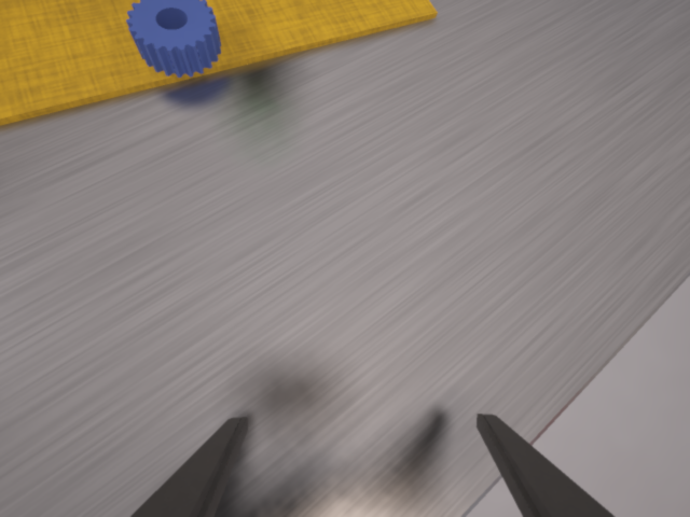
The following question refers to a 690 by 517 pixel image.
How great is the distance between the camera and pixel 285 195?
0.13 m

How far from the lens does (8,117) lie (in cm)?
12.6

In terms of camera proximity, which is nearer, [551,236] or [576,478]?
[551,236]

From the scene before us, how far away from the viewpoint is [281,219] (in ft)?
0.42

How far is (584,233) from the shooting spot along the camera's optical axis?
0.473 feet

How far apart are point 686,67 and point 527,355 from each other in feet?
0.60

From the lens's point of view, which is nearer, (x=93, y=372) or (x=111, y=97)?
(x=93, y=372)

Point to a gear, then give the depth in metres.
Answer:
[178, 44], 0.131 metres

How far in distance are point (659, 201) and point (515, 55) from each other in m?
0.09

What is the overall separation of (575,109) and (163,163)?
0.18 meters

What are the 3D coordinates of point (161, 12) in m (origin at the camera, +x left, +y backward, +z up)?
(0.068, -0.135, 0.091)

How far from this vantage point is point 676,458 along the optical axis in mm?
769

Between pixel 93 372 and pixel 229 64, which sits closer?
pixel 93 372

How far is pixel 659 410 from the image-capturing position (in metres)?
0.80

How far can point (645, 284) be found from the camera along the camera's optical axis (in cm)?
14.0

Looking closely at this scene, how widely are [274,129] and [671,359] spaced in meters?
1.09

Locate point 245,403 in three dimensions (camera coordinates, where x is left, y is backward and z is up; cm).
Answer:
(3.0, -10.8, -4.3)

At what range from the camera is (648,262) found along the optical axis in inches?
5.64
